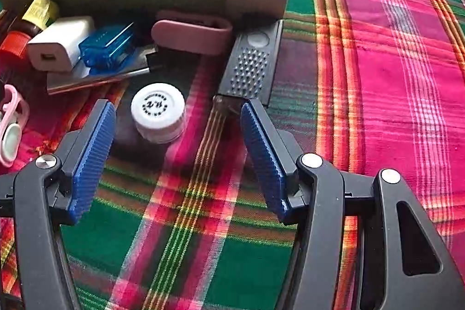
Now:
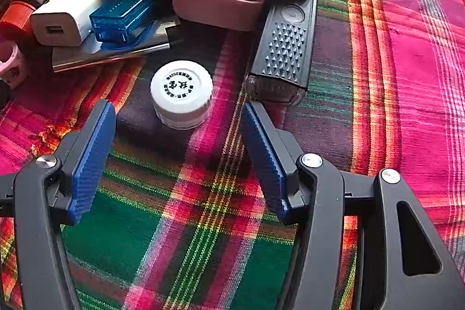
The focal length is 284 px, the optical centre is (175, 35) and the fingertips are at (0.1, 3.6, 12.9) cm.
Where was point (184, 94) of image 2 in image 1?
[159, 112]
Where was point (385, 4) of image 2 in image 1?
[354, 23]
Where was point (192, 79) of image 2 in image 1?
[167, 99]
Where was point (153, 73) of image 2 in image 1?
[134, 95]
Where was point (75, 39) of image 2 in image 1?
[66, 65]
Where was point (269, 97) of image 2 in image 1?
[234, 114]
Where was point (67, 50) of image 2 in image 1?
[60, 75]
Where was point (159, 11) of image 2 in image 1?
[139, 40]
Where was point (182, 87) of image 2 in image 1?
[157, 107]
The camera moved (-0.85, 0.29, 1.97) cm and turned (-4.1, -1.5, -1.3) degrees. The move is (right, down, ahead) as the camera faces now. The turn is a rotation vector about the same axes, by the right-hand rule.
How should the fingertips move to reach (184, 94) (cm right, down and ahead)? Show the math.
In image 1: (159, 112)
Lens distortion: small
With the camera's turn undone = (159, 112) rotated by (4.1, 1.5, 1.3) degrees = (165, 90)
Shift in x = 165 - 184 = -19 px
Pixels from centre = 165 - 175 = -10 px
Depth = (focal length * move right - pixels from centre * move ahead) / shift = (284 * (-0.85) - (-10) * 1.97) / (-19) = (-241.4 - (-19.7)) / (-19) = -221.7 / (-19) = 11.7 cm
Right of the camera = (x - centre x) * depth / focal length = (184 - 175) * 11.7 / 284 = 0.4 cm
Down from the camera = (y - centre y) * depth / focal length = (94 - 35) * 11.7 / 284 = 2.4 cm
Offset = (right, down, depth) - fingertips = (0.4, 2.4, 11.7) - (0.1, 3.6, 12.9) = (0.3, -1.2, -1.2) cm
Between the fingers? maybe
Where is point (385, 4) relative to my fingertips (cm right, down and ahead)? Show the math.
In image 1: (354, 23)
Lens distortion: too large to triangulate
Depth by eye: about 16.0 cm
Right of the camera: about 14.9 cm
Down from the camera: about -2.2 cm
Offset = (right, down, depth) - fingertips = (14.9, -2.2, 16.0) - (0.1, 3.6, 12.9) = (14.8, -5.8, 3.1) cm
Between the fingers? no
